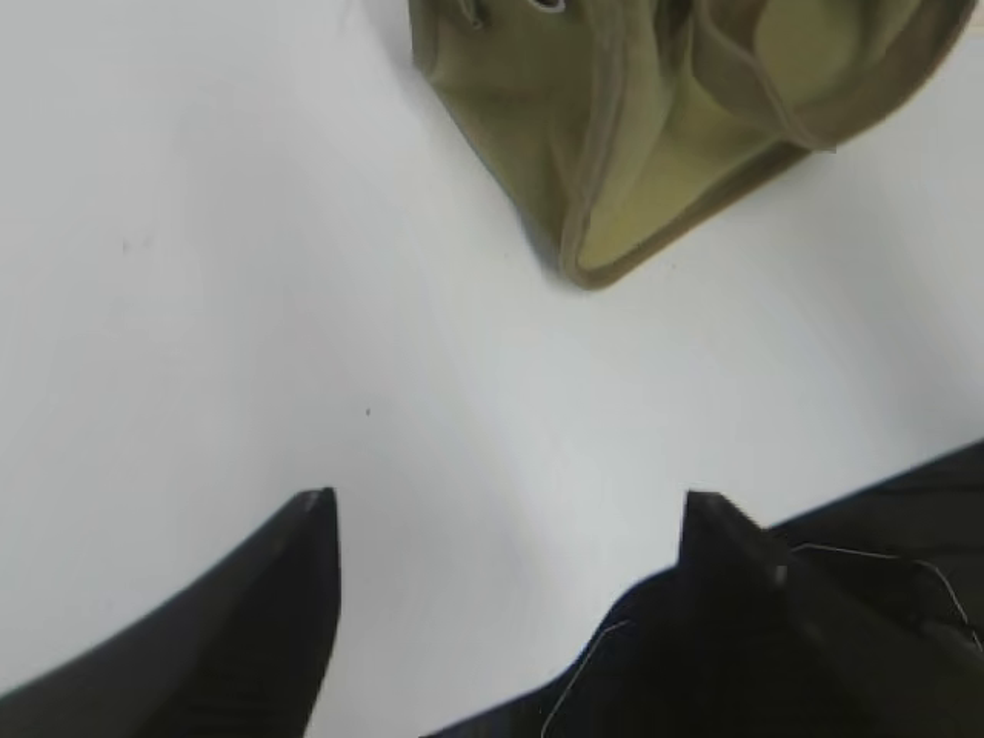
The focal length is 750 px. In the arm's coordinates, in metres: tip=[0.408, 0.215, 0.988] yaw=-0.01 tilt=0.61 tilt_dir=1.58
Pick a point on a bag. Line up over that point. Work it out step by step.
Bag: at (646, 123)
Spot straight below the gripper: (505, 536)
Gap right in the picture ≈ 0.048 m
Gap up in the picture ≈ 0.138 m
Picture right, in the arm's axes = (cos(yaw), sin(yaw)) = (cos(-0.01), sin(-0.01)) = (1.000, -0.010)
Picture up, in the arm's axes = (-sin(yaw), cos(yaw)) = (0.010, 1.000)
Move = gap right × picture right + gap up × picture up = 0.048 × (1.000, -0.010) + 0.138 × (0.010, 1.000) = (0.049, 0.138) m
New position = tip + move = (0.408, 0.215) + (0.049, 0.138) = (0.457, 0.353) m
Length of the move = √(0.049² + 0.138²) = 0.146 m
Lined up before moving (within 0.02 m)? 0.146 ≥ 0.02, so no
